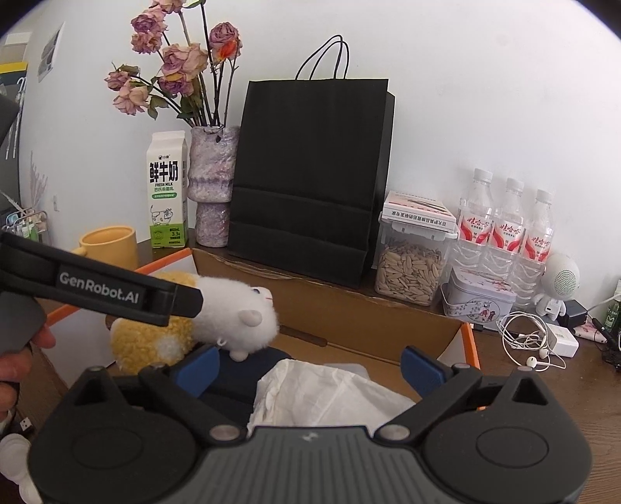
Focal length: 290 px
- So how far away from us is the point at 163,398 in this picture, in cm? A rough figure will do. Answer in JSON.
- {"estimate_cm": 7}
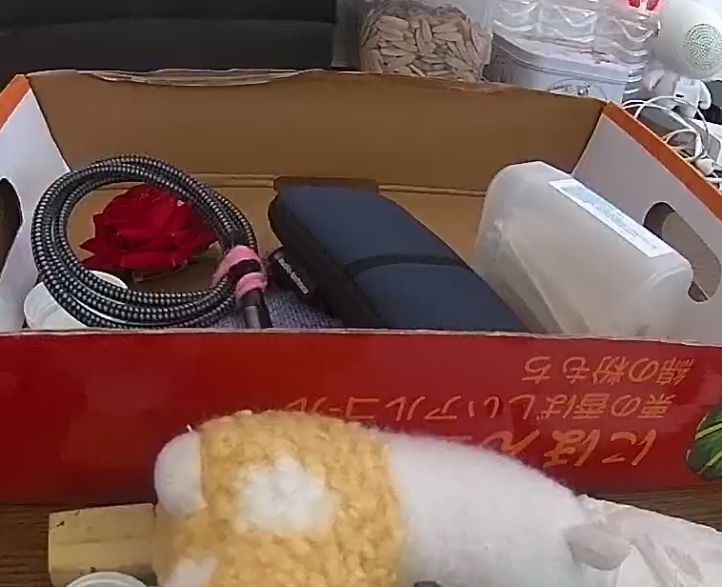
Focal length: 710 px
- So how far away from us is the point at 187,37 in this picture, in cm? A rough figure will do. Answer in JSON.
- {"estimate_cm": 49}
